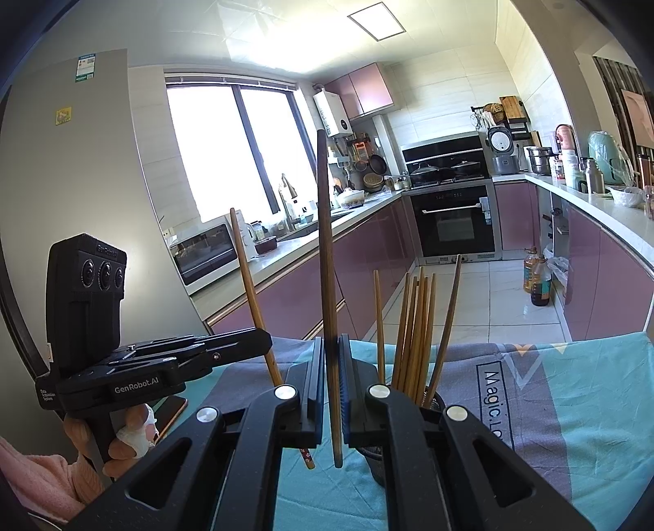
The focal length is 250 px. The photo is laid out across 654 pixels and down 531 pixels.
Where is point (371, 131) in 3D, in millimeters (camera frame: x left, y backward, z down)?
(-477, -2416, -1692)

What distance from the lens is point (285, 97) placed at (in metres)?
1.956

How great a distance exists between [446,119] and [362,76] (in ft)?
3.197

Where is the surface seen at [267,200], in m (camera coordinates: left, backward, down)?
(0.465, -1.781, -0.618)

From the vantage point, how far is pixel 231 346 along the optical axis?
14.2 centimetres

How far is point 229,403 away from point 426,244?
2255 millimetres

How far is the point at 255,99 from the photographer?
1659 mm

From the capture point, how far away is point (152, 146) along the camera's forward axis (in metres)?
0.927

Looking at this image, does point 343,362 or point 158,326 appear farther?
point 158,326

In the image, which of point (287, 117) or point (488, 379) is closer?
point (488, 379)

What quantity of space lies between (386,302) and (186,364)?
1.762 meters

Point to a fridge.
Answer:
(74, 172)

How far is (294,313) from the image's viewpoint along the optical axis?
1.020 metres

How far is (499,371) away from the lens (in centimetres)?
26.9

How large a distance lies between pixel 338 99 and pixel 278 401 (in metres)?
2.851

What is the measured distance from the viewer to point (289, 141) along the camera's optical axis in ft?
6.606

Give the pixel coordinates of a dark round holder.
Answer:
(376,458)

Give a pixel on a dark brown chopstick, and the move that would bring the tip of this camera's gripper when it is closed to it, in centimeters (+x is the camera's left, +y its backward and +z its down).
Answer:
(327, 262), offset (0.2, 2.3, -4.5)

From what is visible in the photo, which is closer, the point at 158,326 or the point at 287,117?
the point at 158,326

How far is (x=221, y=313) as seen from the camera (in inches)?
29.55
